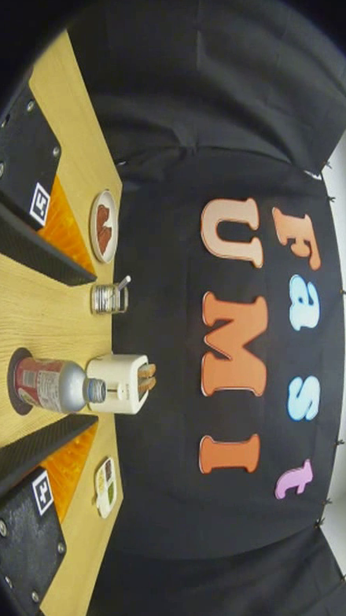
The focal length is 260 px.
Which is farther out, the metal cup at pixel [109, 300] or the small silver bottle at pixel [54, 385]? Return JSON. {"estimate": "metal cup"}
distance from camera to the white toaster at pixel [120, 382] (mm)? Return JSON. {"estimate_mm": 628}
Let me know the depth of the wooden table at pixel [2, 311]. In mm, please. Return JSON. {"estimate_mm": 315}
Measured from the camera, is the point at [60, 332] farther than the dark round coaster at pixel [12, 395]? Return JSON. {"estimate": true}
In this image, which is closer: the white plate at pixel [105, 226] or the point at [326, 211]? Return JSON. {"estimate": "white plate at pixel [105, 226]"}
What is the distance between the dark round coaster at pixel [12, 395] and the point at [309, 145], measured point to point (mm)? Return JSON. {"estimate_mm": 1607}
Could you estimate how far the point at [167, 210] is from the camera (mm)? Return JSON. {"estimate_mm": 1065}
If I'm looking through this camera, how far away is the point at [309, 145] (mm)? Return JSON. {"estimate_mm": 950}
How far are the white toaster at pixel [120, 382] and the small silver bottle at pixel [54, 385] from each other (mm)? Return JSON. {"estimate_mm": 336}
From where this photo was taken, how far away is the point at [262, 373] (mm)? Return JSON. {"estimate_mm": 959}
